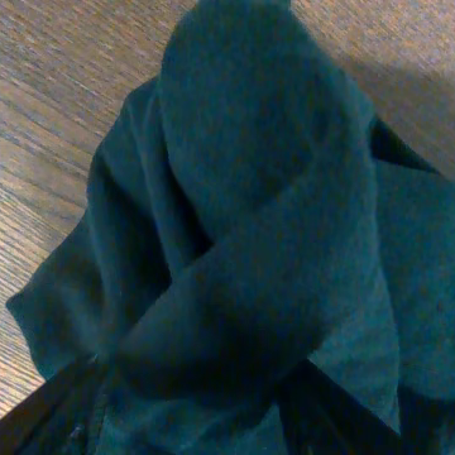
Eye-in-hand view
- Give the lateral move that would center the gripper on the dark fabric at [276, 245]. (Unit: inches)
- Close to 0.6 inches to the right.
